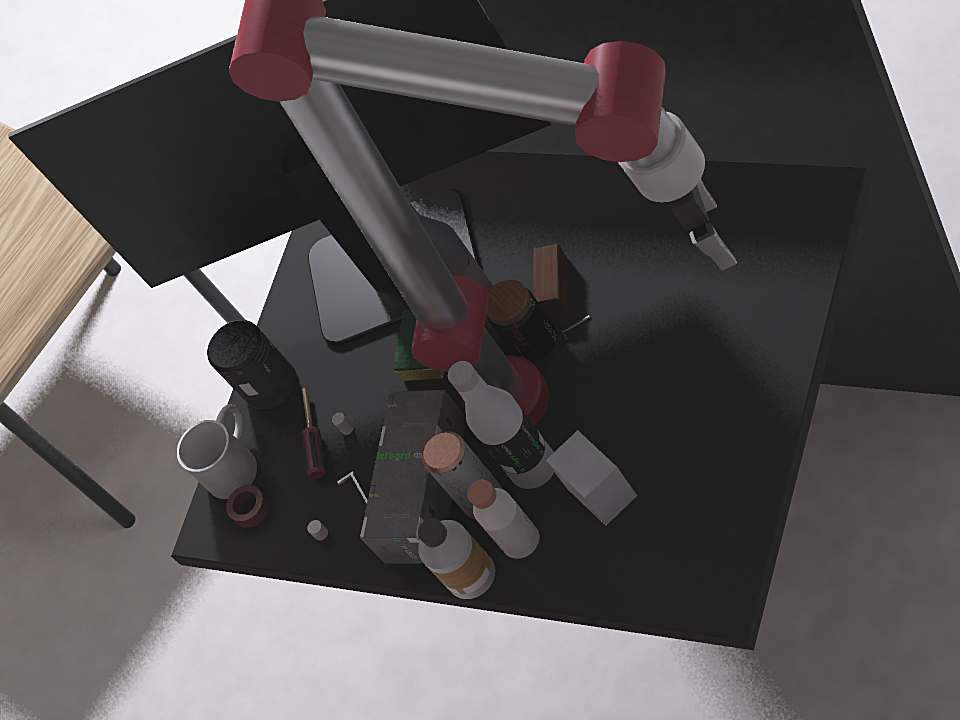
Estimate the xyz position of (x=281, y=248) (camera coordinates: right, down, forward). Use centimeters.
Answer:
(-35.5, -20.0, 393.1)

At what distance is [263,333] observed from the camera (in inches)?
107.15

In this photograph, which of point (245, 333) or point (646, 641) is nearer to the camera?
point (245, 333)

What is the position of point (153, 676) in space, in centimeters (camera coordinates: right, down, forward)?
(-53.3, 51.6, 358.2)

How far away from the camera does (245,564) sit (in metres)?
2.670

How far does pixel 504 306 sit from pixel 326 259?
353 mm

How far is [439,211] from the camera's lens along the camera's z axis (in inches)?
110.84

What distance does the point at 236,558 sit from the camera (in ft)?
8.790

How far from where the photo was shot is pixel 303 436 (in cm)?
270.3

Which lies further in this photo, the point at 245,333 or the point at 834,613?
the point at 834,613

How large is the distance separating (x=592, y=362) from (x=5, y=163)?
139.4cm

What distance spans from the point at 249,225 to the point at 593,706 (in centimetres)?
100.5

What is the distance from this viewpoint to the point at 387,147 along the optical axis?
2610mm

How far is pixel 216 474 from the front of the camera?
267.7cm

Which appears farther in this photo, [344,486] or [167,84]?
[344,486]

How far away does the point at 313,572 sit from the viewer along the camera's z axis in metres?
2.628

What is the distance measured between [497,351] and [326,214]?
287 mm

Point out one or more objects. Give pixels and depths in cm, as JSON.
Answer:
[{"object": "screwdriver", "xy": [312, 444], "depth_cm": 269.0}, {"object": "can", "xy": [455, 467], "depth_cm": 246.9}]
